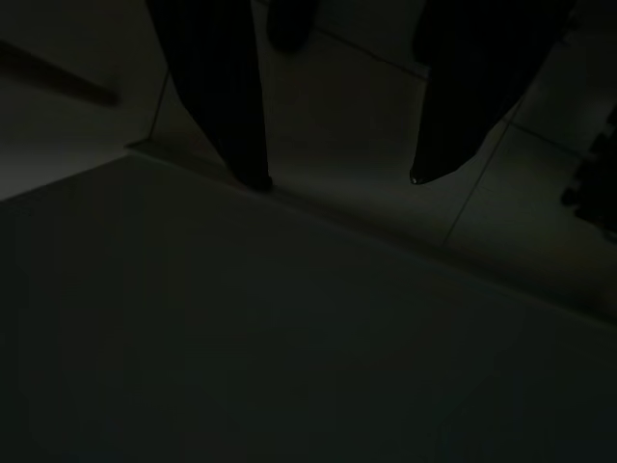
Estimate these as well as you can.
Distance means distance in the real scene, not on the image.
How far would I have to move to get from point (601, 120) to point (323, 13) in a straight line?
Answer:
533 mm
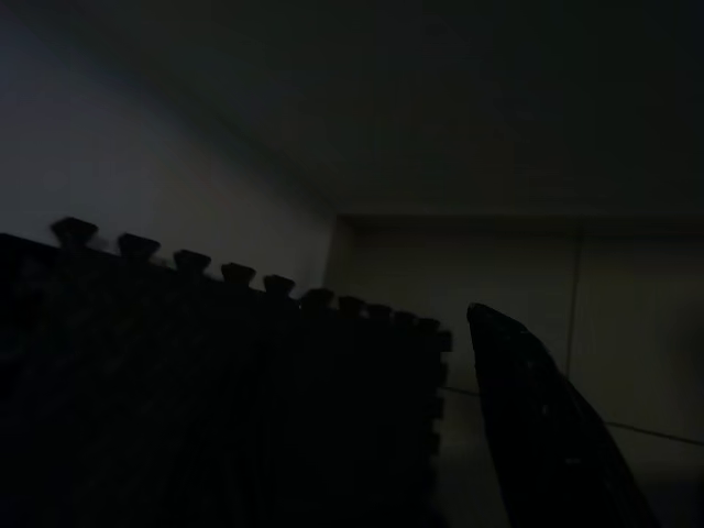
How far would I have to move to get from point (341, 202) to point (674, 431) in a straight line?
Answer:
621 mm
